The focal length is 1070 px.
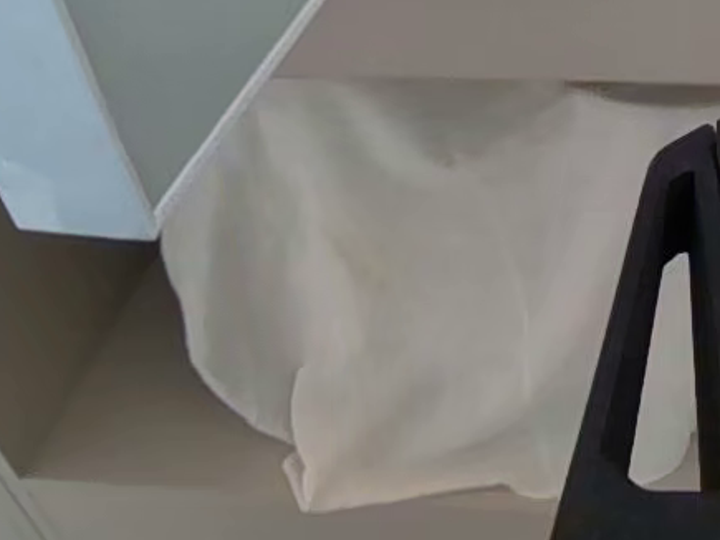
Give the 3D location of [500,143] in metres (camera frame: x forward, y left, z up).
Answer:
(0.692, -0.091, 0.082)

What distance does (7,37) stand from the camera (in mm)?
260

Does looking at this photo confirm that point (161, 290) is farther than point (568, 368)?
Yes

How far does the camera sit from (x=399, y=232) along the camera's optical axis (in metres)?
0.752

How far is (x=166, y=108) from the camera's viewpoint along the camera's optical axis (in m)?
0.291

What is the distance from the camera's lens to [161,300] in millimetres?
1027

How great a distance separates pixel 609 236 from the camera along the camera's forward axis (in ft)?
2.246

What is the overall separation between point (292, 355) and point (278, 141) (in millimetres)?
187

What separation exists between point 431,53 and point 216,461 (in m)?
0.467

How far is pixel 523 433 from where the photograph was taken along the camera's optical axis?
2.592 ft

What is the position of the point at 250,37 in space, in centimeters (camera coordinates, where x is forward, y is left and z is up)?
(32.8, 3.0, 6.8)

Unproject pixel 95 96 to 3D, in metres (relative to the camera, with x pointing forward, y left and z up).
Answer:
(0.266, 0.058, 0.040)

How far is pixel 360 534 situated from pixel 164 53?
64.3cm

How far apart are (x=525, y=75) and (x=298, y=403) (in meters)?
0.401

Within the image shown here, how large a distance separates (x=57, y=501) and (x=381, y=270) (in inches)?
13.61

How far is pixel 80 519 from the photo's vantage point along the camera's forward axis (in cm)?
95.3

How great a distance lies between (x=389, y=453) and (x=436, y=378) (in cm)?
7.0

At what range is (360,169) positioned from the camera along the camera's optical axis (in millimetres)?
735

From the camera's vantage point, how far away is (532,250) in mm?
722
